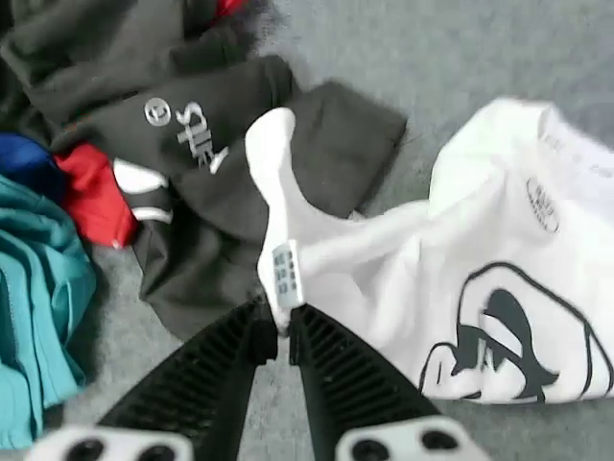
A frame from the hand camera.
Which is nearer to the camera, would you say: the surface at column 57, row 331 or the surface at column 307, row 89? surface at column 57, row 331
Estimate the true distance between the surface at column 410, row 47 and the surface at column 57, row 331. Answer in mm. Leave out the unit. 280
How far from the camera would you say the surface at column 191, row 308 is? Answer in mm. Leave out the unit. 242
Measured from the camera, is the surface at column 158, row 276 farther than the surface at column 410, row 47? Nope.
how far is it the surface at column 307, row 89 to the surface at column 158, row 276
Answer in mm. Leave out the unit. 156
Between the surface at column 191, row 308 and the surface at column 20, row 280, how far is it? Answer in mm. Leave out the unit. 102
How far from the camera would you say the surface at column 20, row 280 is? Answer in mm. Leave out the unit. 252
